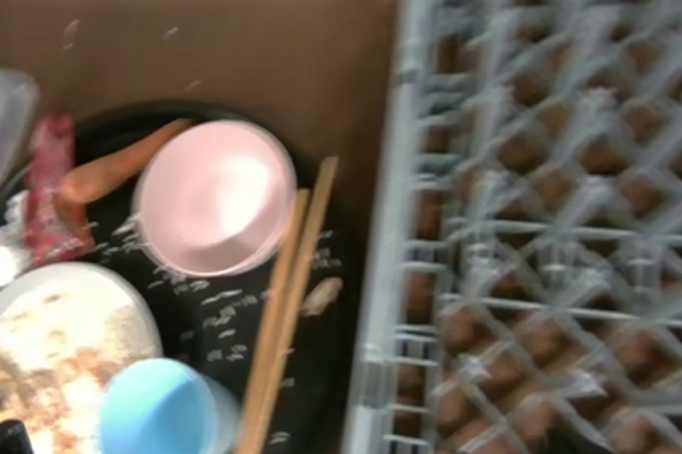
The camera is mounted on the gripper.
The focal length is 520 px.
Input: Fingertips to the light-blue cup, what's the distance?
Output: 27.4cm.
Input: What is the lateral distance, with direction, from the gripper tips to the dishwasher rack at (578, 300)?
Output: Right 19.6cm.
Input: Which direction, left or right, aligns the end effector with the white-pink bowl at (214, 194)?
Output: Left.
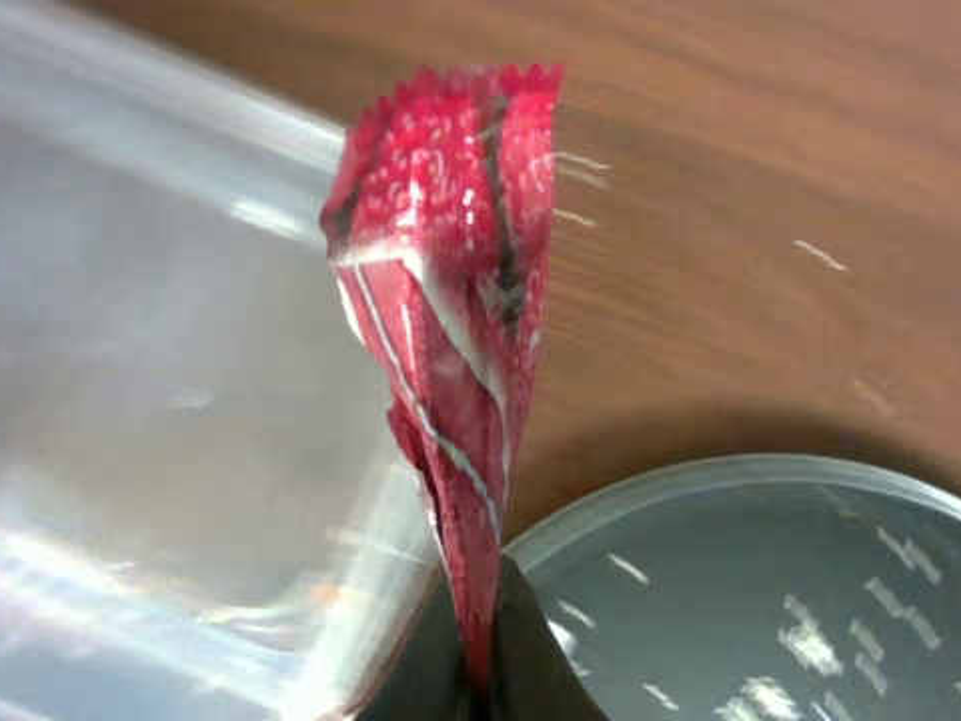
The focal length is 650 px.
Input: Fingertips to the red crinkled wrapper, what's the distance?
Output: 5.5cm.
